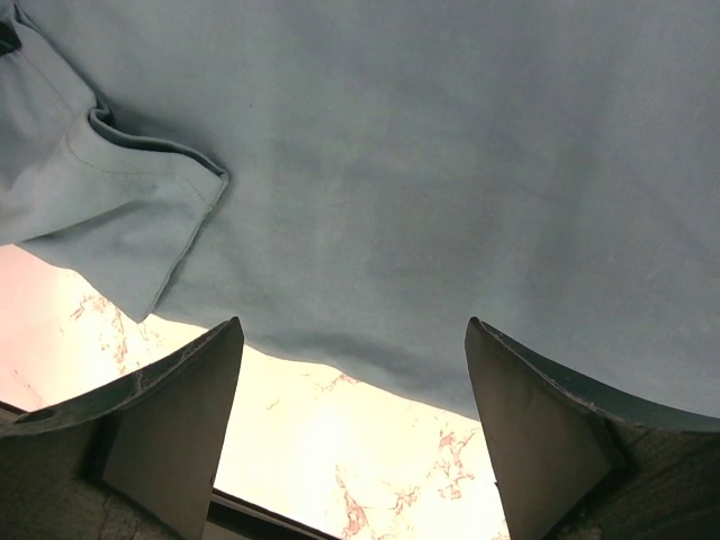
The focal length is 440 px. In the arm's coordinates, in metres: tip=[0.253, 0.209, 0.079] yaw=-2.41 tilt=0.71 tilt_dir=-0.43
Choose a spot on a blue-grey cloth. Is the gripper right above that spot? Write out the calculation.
Blue-grey cloth: at (356, 177)
Going straight down, the gripper lands at: (398, 283)
Gap right in the picture ≈ -0.021 m
Gap up in the picture ≈ 0.050 m
Picture right, in the arm's axes = (cos(yaw), sin(yaw)) = (cos(-2.41), sin(-2.41)) = (-0.744, -0.668)
Picture up, in the arm's axes = (-sin(yaw), cos(yaw)) = (0.668, -0.744)
Move = gap right × picture right + gap up × picture up = -0.021 × (-0.744, -0.668) + 0.050 × (0.668, -0.744) = (0.049, -0.023) m
Target = tip + move = (0.253, 0.209) + (0.049, -0.023) = (0.302, 0.186) m
Length of the move = √(0.049² + (-0.023)²) = 0.054 m
Lined up (within 0.02 m)? 0.054 ≥ 0.02, so no
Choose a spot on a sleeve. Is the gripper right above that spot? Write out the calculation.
Sleeve: at (116, 203)
Going straight down, the gripper lands at: (398, 283)
Gap right in the picture ≈ -0.156 m
Gap up in the picture ≈ 0.037 m
Picture right, in the arm's axes = (cos(yaw), sin(yaw)) = (cos(-2.41), sin(-2.41)) = (-0.744, -0.668)
Picture up, in the arm's axes = (-sin(yaw), cos(yaw)) = (0.668, -0.744)
Move = gap right × picture right + gap up × picture up = -0.156 × (-0.744, -0.668) + 0.037 × (0.668, -0.744) = (0.141, 0.077) m
Target = tip + move = (0.253, 0.209) + (0.141, 0.077) = (0.394, 0.286) m
Length of the move = √(0.141² + 0.077²) = 0.161 m
Lined up (within 0.02 m)? 0.161 ≥ 0.02, so no
